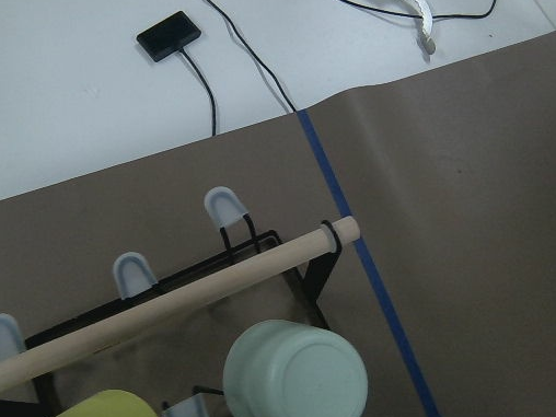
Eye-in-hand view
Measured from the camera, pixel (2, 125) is 60 centimetres away.
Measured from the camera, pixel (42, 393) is 39 centimetres away.
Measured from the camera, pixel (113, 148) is 59 centimetres away.
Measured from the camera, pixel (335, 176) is 48 centimetres away.
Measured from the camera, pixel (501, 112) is 51 centimetres away.
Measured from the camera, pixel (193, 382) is 41 centimetres away.
